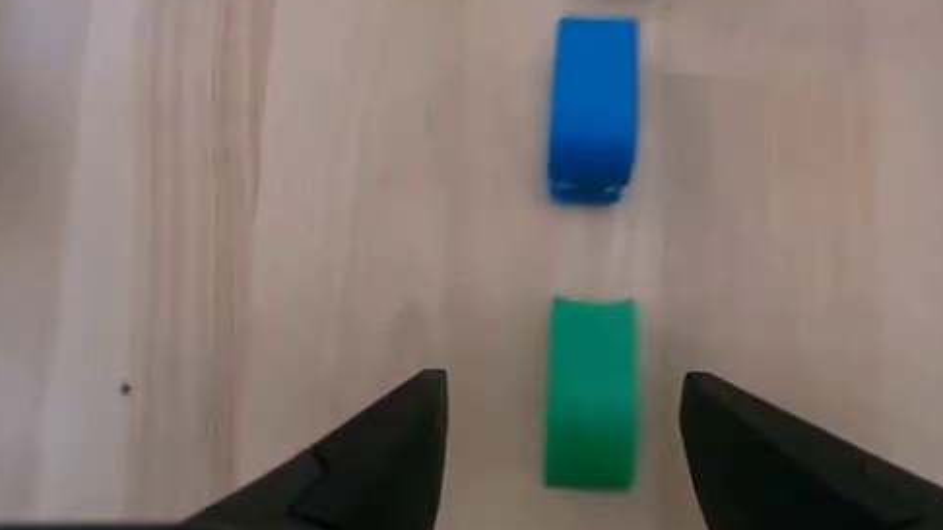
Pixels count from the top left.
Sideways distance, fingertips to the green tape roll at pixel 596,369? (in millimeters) Right 5 mm
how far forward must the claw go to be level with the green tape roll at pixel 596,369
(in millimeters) Around 12 mm
